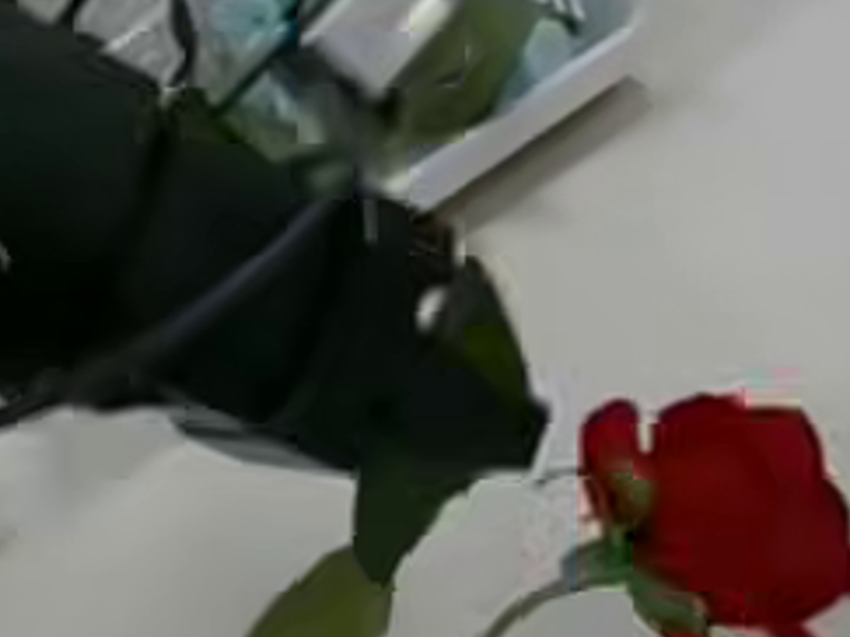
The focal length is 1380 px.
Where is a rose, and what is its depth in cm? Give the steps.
Location: (718, 505)
Opposite edges: (704, 396), (733, 628)
Size in the image = sqrt((733 - 704)^2 + (628 - 396)^2) = 234 px
Actual size: about 6.8 cm
Distance = focal length * actual size / size in the image = 1380 * 6.8 / 234 = 40.1 cm
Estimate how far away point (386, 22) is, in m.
0.347
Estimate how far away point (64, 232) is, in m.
0.297
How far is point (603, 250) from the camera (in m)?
0.667
